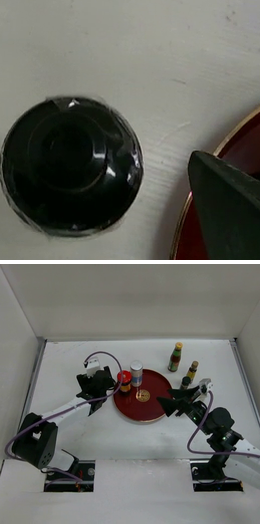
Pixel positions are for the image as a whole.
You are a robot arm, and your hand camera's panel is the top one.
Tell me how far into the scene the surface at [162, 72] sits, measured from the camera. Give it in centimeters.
I'd say 28.4 centimeters.
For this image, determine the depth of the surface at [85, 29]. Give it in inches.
Approximately 11.1 inches.
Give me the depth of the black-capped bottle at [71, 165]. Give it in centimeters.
About 11.9 centimeters from the camera.
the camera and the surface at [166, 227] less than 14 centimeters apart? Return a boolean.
false
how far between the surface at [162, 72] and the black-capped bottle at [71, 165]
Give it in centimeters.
About 17.8 centimeters.
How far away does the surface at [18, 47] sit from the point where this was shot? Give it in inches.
10.7 inches from the camera.
